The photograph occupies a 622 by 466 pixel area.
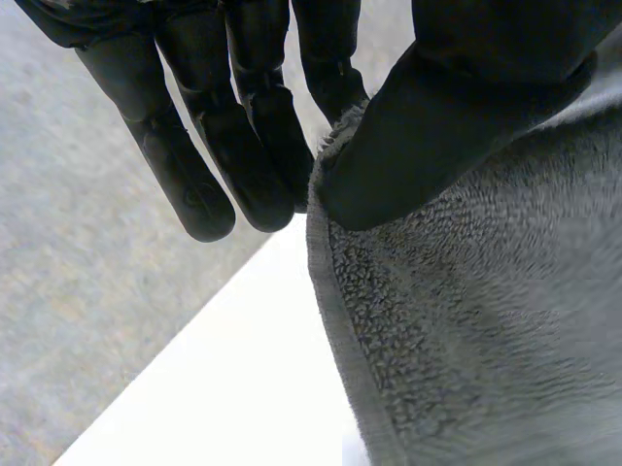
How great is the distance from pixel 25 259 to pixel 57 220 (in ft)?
0.225

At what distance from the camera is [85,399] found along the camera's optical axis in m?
0.581

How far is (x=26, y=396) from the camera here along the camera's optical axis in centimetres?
54.8

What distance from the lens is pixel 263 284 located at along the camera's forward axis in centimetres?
56.6

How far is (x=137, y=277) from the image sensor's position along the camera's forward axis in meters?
0.610

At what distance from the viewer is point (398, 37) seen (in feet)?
2.728

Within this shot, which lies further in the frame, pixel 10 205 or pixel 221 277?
pixel 221 277

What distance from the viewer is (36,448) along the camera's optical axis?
1.822ft

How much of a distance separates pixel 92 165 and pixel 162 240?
0.501 ft

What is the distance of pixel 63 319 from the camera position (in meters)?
0.565

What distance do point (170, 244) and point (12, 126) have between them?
0.270m

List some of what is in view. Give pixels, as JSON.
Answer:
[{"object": "towel", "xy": [486, 331]}]

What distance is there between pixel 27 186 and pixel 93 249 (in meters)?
0.124

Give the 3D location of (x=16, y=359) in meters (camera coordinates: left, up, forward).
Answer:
(0.424, -0.177, 0.541)

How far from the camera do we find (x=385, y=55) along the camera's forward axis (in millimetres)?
815

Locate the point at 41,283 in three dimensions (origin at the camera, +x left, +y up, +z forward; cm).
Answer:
(39.5, -7.0, 55.1)
